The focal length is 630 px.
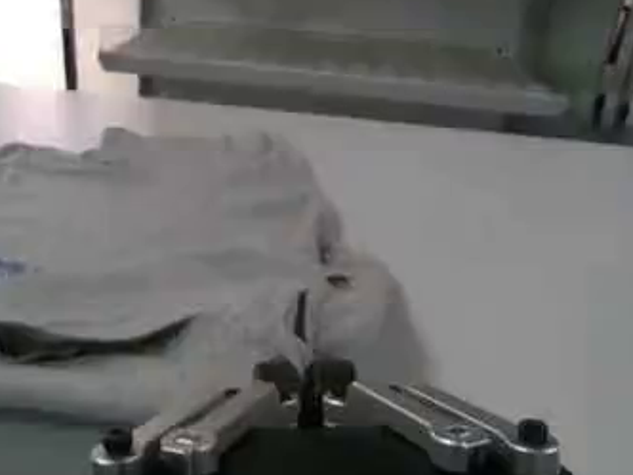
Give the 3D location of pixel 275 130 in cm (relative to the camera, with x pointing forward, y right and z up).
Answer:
(65.1, -4.3, 11.0)

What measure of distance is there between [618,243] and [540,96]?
2.694 feet

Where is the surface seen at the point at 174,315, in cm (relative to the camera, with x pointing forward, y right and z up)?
(30.2, -6.9, -3.8)

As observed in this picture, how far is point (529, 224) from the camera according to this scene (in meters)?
0.491

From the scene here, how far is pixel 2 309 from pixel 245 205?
187 millimetres

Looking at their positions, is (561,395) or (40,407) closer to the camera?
(40,407)

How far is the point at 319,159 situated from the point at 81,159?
20.8 centimetres

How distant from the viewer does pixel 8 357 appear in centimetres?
26.9

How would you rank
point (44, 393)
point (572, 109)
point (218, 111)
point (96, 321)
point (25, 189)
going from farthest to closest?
point (572, 109) → point (218, 111) → point (25, 189) → point (96, 321) → point (44, 393)

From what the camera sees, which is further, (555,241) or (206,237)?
(555,241)

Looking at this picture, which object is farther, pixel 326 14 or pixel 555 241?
pixel 326 14

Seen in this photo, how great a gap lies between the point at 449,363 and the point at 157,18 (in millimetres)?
1438

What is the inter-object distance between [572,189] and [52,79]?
1.702 metres

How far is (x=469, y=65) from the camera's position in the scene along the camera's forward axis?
4.505 feet

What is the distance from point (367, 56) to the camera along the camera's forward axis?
4.510 ft

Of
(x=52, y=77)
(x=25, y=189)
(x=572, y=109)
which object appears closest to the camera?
(x=25, y=189)

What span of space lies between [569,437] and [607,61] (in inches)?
38.43

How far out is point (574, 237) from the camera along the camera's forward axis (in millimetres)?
476

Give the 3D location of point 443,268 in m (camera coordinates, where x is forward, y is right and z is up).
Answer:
(0.413, 0.082, -0.020)

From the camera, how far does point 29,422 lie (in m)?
0.254

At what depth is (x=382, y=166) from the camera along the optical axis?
1.900 feet

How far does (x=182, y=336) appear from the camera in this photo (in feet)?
0.957

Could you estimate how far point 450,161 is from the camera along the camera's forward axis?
2.021 feet
